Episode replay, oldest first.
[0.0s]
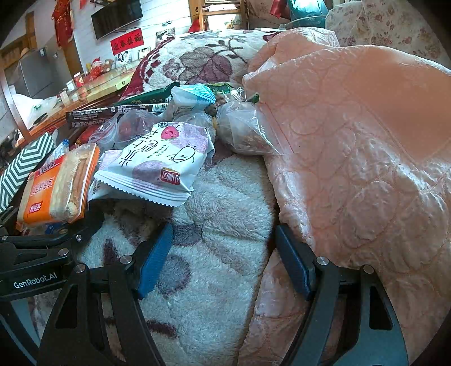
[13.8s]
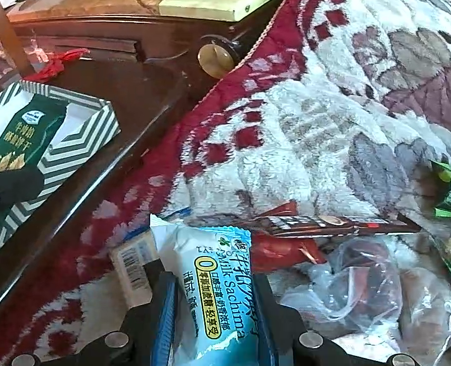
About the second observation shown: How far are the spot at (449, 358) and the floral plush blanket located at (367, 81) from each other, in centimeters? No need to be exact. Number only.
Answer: 32
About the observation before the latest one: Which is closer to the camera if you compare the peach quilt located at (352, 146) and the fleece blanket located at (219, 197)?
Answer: peach quilt
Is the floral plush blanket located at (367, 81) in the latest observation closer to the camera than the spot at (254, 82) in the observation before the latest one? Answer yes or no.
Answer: no
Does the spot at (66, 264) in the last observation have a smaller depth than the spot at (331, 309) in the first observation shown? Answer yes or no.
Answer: no
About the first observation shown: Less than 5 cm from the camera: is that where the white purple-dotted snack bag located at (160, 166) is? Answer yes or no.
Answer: no
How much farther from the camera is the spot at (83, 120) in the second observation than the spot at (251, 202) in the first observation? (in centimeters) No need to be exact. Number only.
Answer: 19
